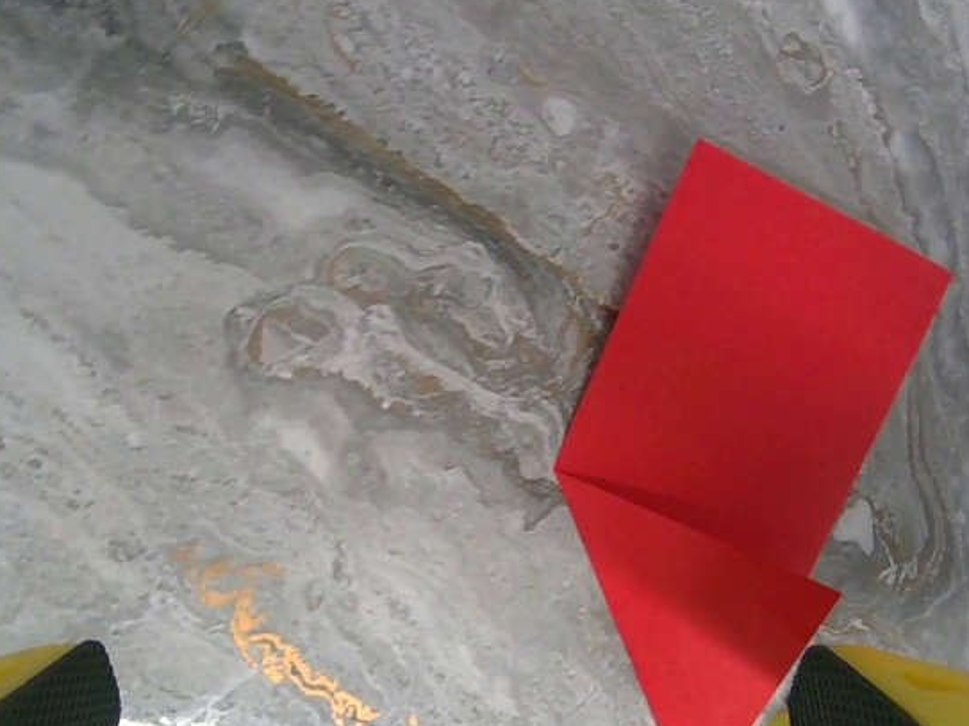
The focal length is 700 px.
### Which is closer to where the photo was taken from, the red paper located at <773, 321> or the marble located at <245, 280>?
The marble

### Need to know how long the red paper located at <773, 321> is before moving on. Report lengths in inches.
6 in

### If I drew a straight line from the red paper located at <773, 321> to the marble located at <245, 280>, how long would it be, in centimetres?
15 cm

